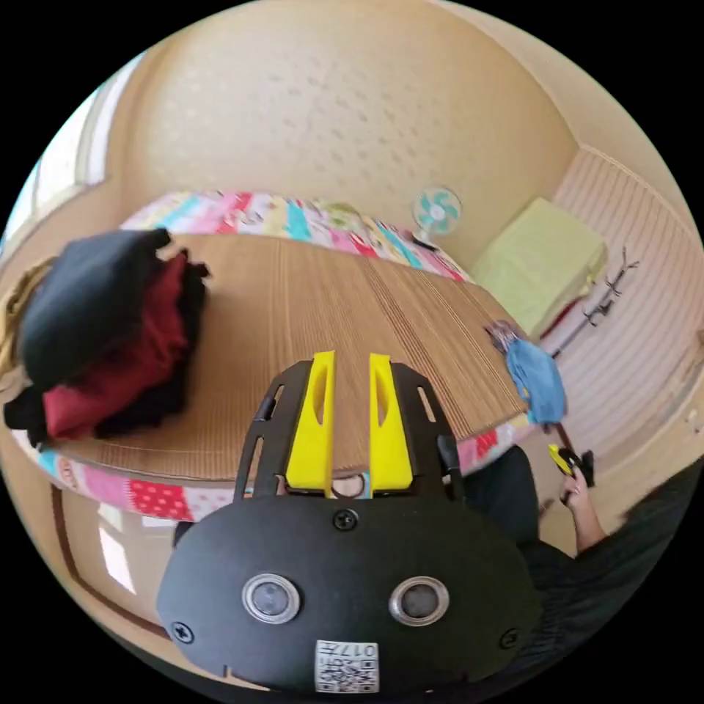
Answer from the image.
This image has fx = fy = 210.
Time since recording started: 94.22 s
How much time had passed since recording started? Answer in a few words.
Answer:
94.22 seconds
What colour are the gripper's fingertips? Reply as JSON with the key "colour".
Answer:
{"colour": "yellow"}
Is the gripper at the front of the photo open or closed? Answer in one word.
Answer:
Open
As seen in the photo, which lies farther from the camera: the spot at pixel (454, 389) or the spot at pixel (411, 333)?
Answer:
spot at pixel (411, 333)
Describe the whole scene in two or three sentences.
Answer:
A gripper is held over a bed covered with a brown striped mat, with colourful patterned bedding showing around its edges. A pile of dark and red clothes sits on the left, and a blue garment lies at the right edge of the bed. A small fan stands near the wall at the back, and a person's hand holding another yellow-tipped device is visible at the lower right.
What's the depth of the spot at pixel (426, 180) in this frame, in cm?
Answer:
114.3
